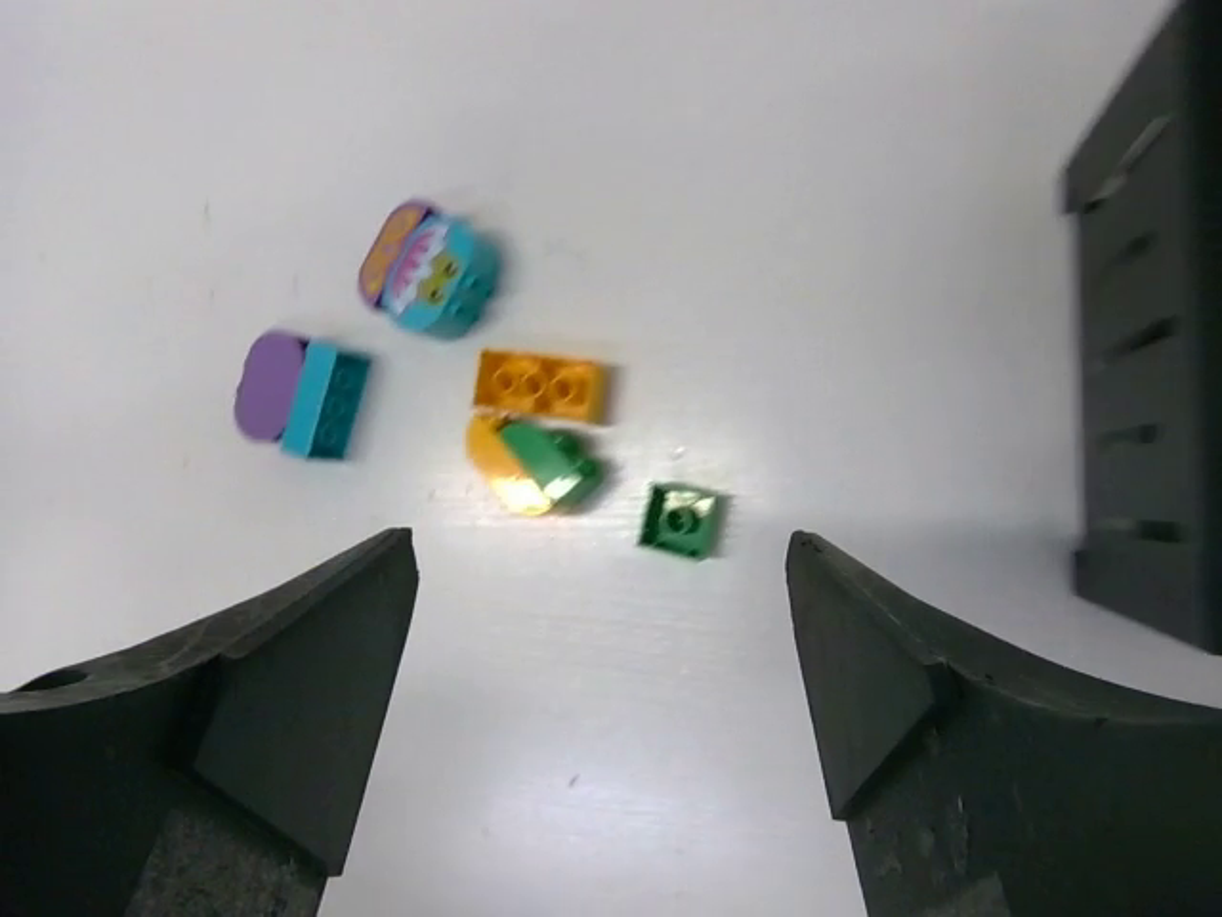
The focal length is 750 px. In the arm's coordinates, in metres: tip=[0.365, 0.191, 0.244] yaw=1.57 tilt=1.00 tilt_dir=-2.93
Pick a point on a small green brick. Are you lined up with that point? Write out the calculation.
Small green brick: pixel (680, 524)
Spot straight below the gripper: (764, 534)
Error right in the image ≈ -0.036 m
Error up in the image ≈ 0.004 m
Image right, in the arm's axes = (cos(yaw), sin(yaw)) = (cos(1.57), sin(1.57)) = (0.001, 1.000)
Image up, in the arm's axes = (-sin(yaw), cos(yaw)) = (-1.000, 0.001)
Move = error right * image right + error up * image up = -0.036 * (0.001, 1.000) + 0.004 * (-1.000, 0.001) = (-0.004, -0.036) m
New position = tip + move = (0.365, 0.191) + (-0.004, -0.036) = (0.361, 0.155) m
Distance to move = sqrt((-0.004)^2 + (-0.036)^2) = 0.036 m
Lined up (within 0.02 m)? 0.036 >= 0.02, so no
